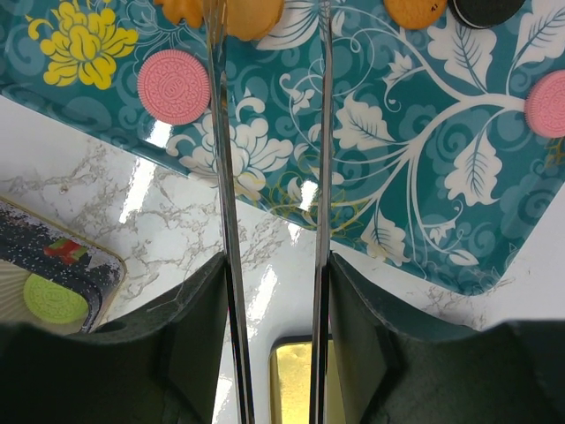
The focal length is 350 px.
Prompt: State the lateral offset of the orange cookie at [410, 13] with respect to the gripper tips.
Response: right 8.4 centimeters

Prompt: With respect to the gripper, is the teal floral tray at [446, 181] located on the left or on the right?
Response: right

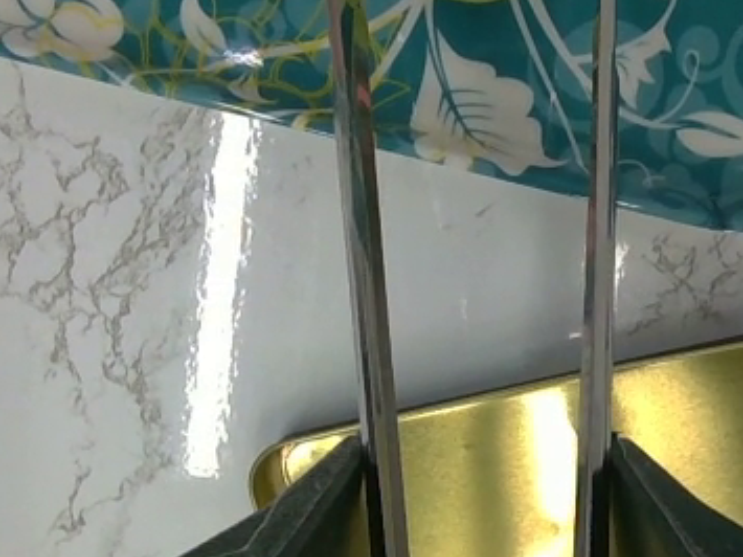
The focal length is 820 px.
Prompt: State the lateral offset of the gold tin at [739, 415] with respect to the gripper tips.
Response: right 7.6 centimeters

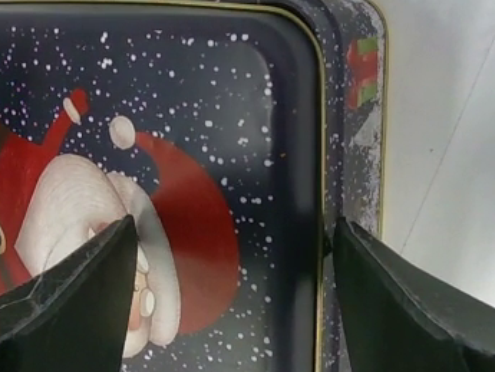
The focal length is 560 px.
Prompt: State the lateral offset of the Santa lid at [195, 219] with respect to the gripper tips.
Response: left 0.9 centimeters

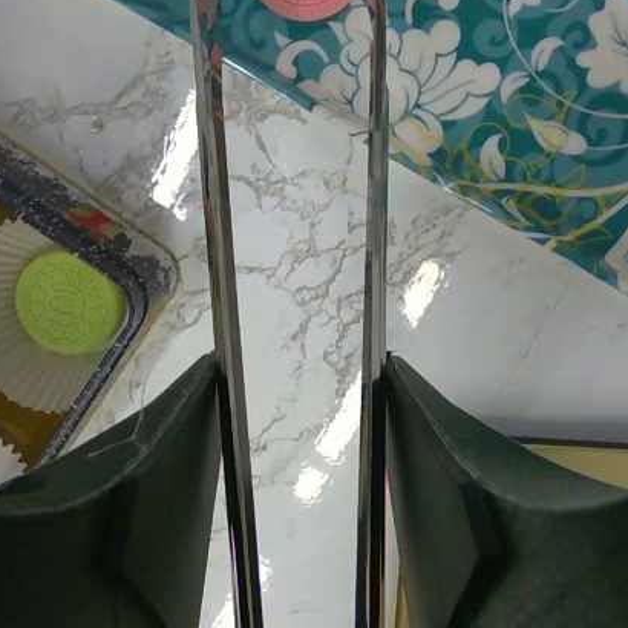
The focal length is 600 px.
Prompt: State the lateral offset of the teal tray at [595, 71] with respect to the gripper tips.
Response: right 10.9 centimeters

